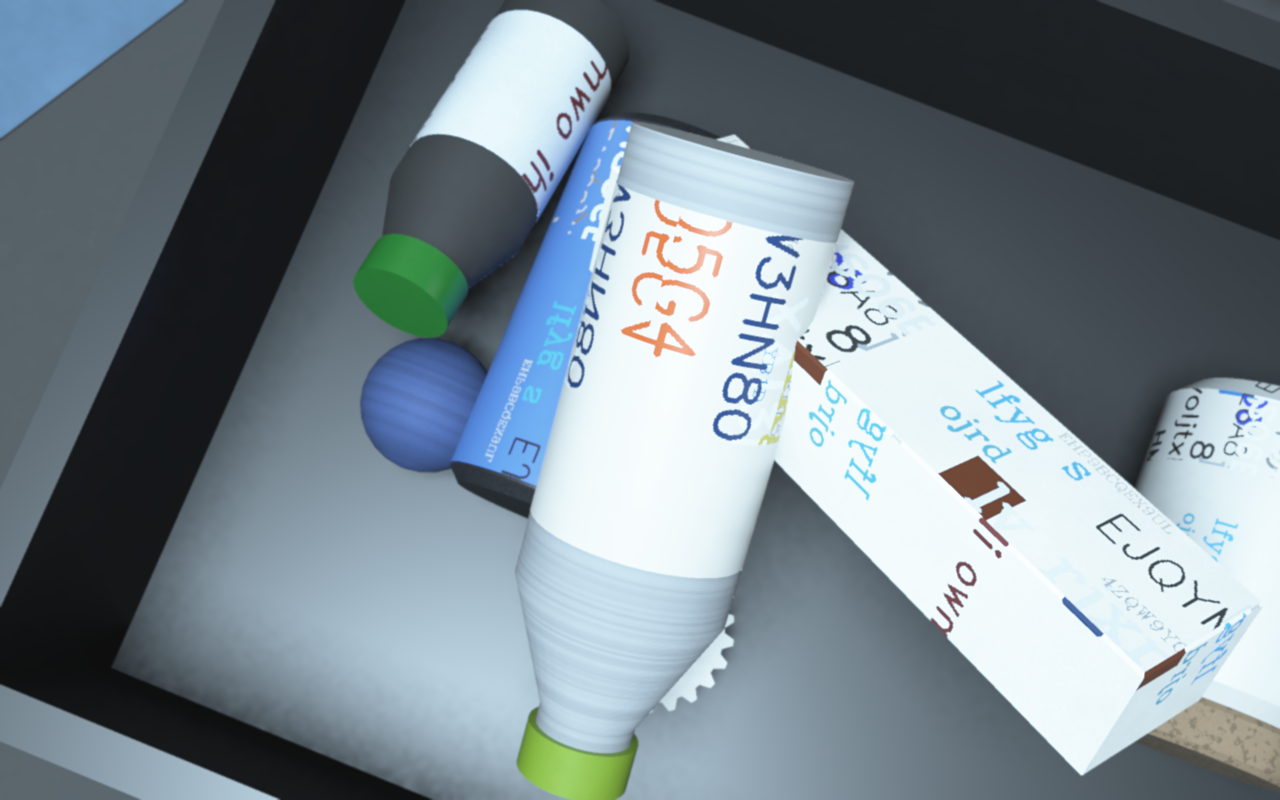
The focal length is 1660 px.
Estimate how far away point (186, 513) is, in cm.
54.3
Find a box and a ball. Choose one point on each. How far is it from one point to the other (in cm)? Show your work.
Box: pixel (999, 519), depth ~ 36.8 cm
Ball: pixel (421, 402), depth ~ 50.6 cm
Difference in the image plane ~ 14.8 cm
Depth difference = 50.6 - 36.8 = 13.8 cm
Distance = sqrt(difference in the image plane**2 + depth difference**2) = sqrt(14.8**2 + 13.8**2) = 20.2 cm
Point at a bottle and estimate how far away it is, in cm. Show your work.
Pixel: (490, 157)
Edges: (426, 121), (550, 196)
Size in the image = sqrt((550 - 426)**2 + (196 - 121)**2) = 145 px
Actual size ~ 4.2 cm
Depth = focal length * actual size / size in the image = 1660 * 4.2 / 145 = 48.1 cm
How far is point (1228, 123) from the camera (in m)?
0.49
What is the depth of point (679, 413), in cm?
39.2
